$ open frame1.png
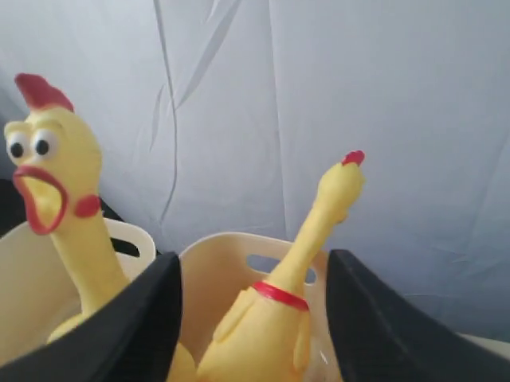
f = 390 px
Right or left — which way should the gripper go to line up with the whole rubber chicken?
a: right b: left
b
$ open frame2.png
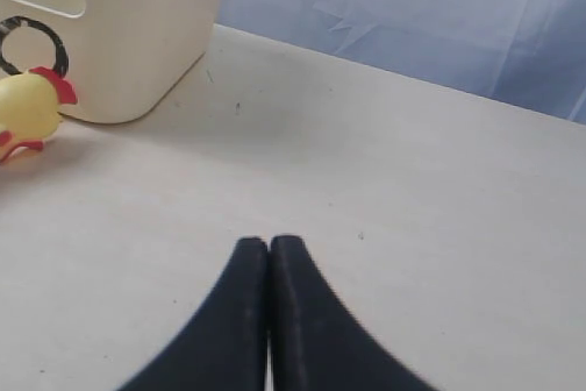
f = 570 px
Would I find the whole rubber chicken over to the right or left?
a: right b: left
b
